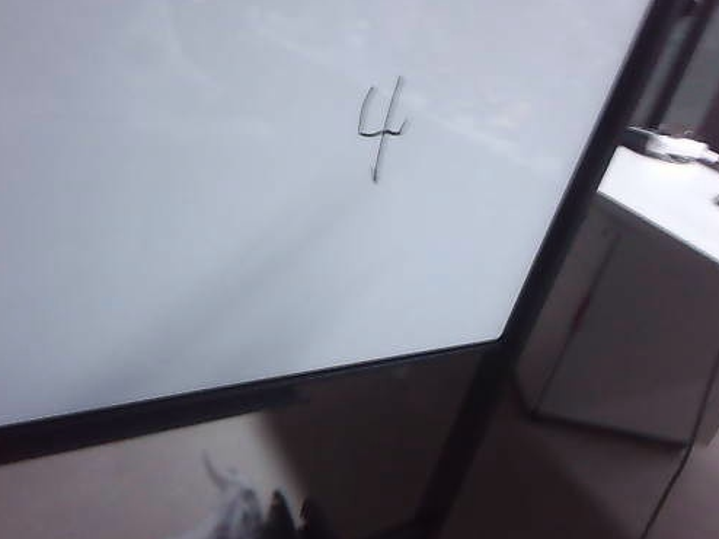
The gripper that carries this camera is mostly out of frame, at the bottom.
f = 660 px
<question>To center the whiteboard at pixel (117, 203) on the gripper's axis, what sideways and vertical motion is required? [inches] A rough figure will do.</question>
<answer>left by 6 inches; down by 5 inches</answer>
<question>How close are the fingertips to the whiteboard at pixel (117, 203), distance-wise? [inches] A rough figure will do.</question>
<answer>around 16 inches</answer>
